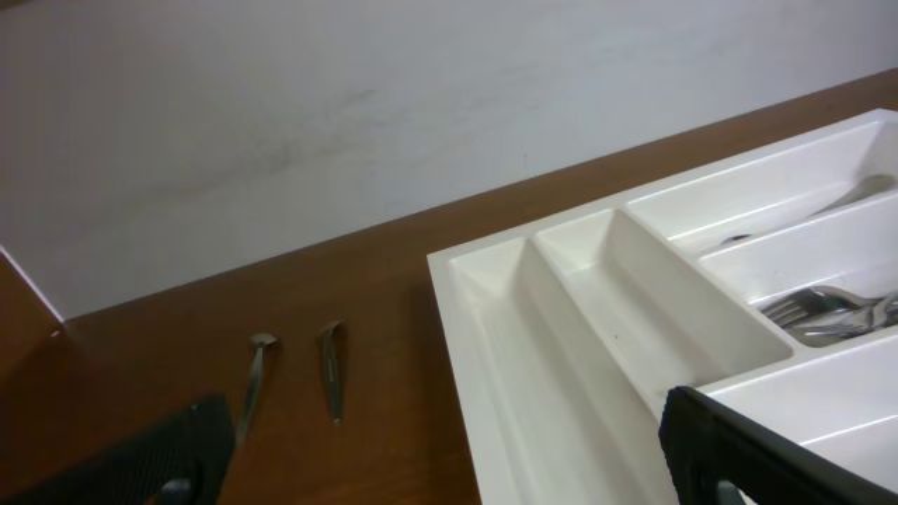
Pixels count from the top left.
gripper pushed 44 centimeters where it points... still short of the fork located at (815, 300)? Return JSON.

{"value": false}

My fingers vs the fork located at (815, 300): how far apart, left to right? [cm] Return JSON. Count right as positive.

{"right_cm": 24.0}

